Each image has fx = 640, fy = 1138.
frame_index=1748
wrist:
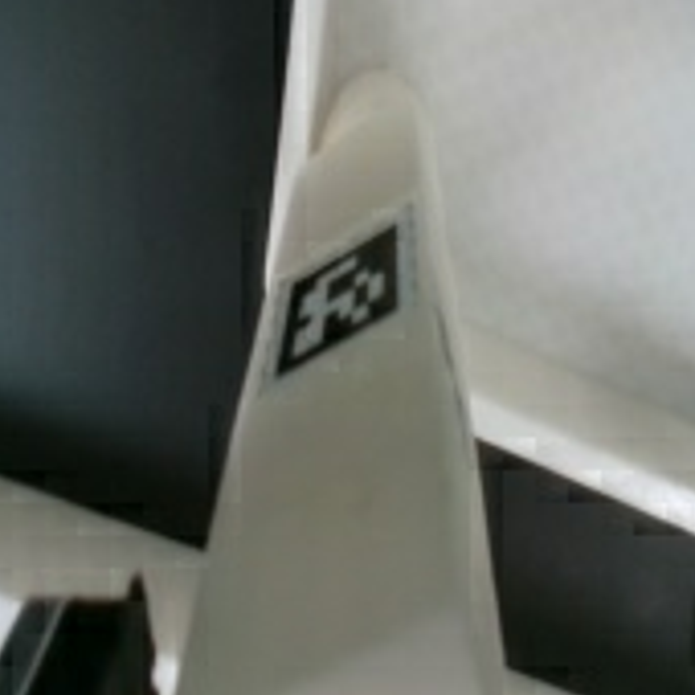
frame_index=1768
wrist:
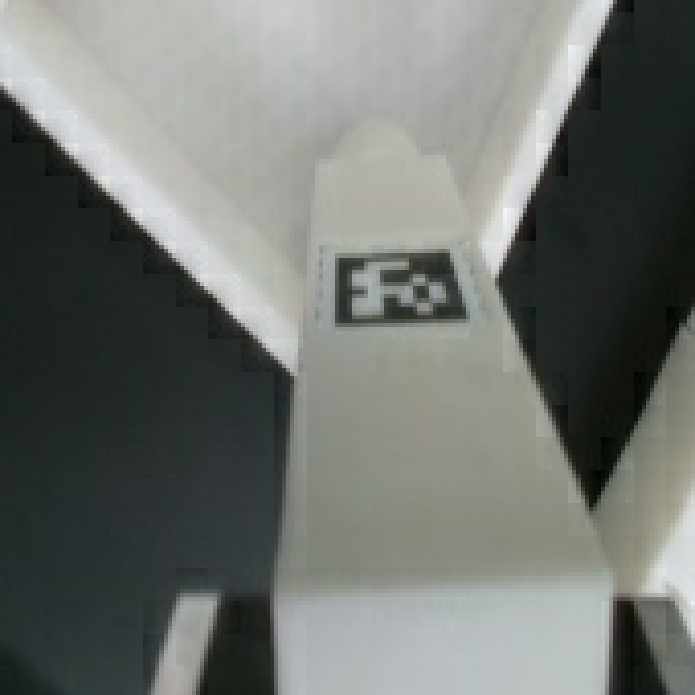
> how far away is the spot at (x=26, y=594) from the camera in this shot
Approximately 21.3 cm.
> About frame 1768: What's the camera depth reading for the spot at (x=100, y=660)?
Approximately 21.8 cm.
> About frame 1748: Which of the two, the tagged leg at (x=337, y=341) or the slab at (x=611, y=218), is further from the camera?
The slab.
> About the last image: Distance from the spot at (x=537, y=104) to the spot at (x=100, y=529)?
Approximately 15.0 cm.
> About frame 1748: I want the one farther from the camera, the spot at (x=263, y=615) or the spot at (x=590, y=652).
The spot at (x=590, y=652).
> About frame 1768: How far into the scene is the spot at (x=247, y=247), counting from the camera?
Approximately 17.5 cm.
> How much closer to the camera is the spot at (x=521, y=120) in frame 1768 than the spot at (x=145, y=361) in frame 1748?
4.0 cm.
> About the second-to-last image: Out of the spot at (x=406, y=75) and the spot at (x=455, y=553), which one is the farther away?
The spot at (x=406, y=75).
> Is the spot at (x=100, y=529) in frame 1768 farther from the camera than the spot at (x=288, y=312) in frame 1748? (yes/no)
Yes.
